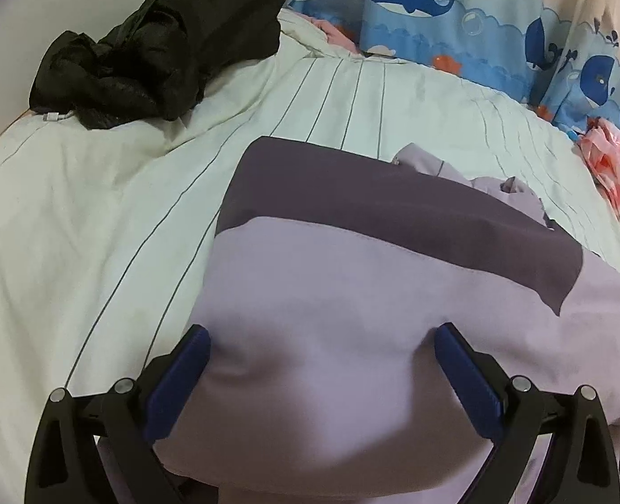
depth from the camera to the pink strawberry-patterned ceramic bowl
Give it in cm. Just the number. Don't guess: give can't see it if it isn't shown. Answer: can't see it
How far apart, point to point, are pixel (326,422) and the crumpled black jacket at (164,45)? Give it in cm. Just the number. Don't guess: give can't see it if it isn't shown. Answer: 40.3
